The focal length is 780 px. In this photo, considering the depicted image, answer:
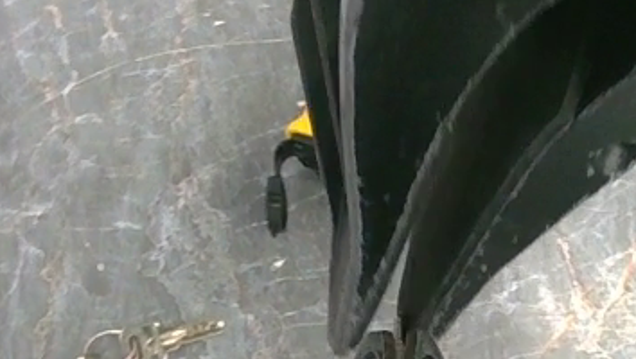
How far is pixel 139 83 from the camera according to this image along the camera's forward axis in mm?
364

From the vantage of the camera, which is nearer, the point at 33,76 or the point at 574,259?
the point at 574,259

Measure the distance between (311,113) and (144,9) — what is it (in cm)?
22.8

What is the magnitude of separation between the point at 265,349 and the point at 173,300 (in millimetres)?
44

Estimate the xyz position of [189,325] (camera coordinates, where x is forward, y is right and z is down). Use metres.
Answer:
(0.319, -0.051, 0.060)

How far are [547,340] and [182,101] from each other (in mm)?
188

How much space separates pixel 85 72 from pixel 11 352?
12.8cm

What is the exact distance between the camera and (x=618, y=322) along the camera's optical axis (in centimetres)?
29.2

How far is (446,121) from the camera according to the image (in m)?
0.112

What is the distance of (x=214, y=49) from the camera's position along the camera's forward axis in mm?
365

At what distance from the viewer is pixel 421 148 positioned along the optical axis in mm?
118

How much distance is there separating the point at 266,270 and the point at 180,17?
0.422ft

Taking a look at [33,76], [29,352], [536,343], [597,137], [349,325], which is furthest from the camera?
[33,76]

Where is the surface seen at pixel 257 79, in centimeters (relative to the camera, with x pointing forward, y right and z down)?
(35.6, -2.5, -4.3)

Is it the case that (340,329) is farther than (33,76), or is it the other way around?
(33,76)

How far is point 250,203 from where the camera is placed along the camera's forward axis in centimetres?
33.5

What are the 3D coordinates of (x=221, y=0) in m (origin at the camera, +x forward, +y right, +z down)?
(0.373, -0.042, -0.081)

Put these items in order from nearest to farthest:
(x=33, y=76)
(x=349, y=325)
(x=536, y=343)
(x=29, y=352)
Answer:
(x=349, y=325), (x=536, y=343), (x=29, y=352), (x=33, y=76)

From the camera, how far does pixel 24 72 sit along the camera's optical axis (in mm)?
376

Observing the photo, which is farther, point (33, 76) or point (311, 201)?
point (33, 76)

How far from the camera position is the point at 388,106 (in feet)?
0.364

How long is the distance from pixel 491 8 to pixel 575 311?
0.778 feet

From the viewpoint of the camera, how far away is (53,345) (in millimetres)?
327
